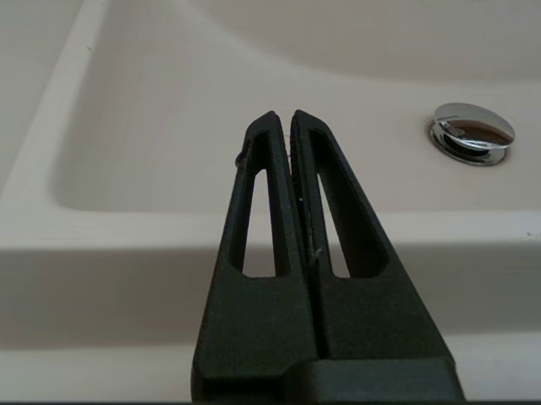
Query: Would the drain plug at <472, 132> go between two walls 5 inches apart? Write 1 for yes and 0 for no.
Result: 1
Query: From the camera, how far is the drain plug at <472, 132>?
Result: Looks like 39.7 centimeters.
